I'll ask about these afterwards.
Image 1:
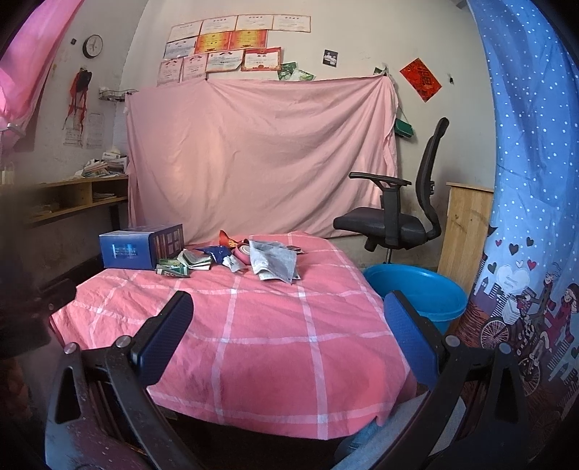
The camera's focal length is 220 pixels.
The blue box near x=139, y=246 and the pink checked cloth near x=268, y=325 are 0.29 meters apart.
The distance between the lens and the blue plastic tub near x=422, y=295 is 0.49 meters.
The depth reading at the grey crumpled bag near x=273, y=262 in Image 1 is 0.36 meters.
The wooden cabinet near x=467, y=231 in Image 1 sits 0.64 meters from the camera.
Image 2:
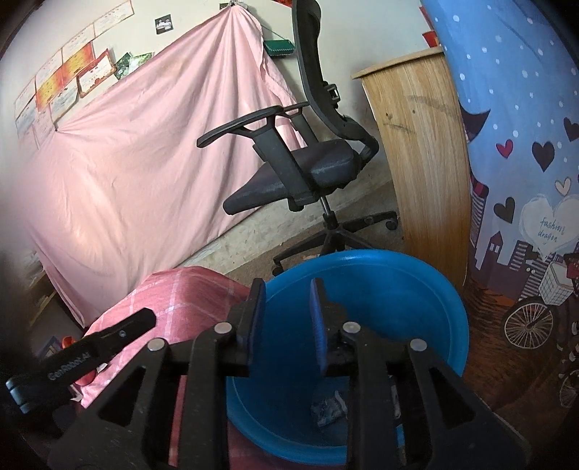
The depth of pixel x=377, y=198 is 1.28 meters.
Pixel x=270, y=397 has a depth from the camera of 0.22 meters.
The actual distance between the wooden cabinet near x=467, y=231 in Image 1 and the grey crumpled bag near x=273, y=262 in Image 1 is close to 0.76 meters.
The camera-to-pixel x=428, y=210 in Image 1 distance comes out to 0.74 meters.
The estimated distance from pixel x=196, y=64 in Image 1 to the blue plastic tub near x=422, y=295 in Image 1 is 1.80 meters.
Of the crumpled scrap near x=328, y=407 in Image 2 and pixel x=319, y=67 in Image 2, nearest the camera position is the crumpled scrap near x=328, y=407 in Image 2.
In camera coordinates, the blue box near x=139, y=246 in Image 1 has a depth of 0.36 meters.
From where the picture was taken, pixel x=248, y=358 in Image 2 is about 0.07 meters away.
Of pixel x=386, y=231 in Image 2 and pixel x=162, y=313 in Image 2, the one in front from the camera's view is pixel x=162, y=313 in Image 2.
